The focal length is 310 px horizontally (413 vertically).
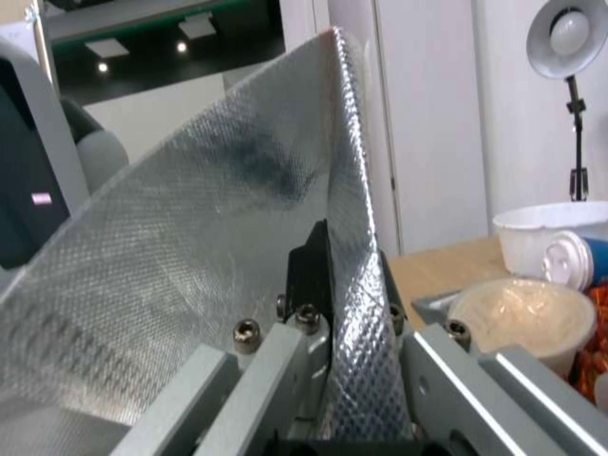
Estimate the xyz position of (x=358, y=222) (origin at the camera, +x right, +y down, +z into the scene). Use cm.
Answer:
(1.9, -0.2, 11.0)

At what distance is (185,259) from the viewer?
0.156m

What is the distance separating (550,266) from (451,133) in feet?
2.847

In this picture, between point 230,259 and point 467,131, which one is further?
point 467,131

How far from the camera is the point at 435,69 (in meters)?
1.272

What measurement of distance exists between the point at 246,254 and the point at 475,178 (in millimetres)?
1390

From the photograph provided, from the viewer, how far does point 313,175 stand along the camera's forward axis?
16.1 centimetres

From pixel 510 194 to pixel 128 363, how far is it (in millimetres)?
1373

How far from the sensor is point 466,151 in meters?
1.301

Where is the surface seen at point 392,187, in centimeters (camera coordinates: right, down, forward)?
(38.8, -14.2, 137.0)

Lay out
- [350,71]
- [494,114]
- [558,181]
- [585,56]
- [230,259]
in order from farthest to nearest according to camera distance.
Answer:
1. [494,114]
2. [558,181]
3. [585,56]
4. [230,259]
5. [350,71]

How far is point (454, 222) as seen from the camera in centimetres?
134.6

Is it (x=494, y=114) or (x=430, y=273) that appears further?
(x=494, y=114)

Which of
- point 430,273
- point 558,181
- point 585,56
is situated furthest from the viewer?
point 558,181

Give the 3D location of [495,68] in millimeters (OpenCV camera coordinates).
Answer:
(733, -468, 1177)

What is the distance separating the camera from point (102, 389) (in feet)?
0.470

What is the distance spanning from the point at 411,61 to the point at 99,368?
4.533ft

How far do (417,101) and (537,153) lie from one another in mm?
460

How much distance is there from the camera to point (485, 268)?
2.382ft

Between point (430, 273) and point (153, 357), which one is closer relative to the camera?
point (153, 357)

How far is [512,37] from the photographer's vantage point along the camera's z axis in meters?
1.065

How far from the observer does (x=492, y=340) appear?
0.398 m

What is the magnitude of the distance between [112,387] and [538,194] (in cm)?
126.6
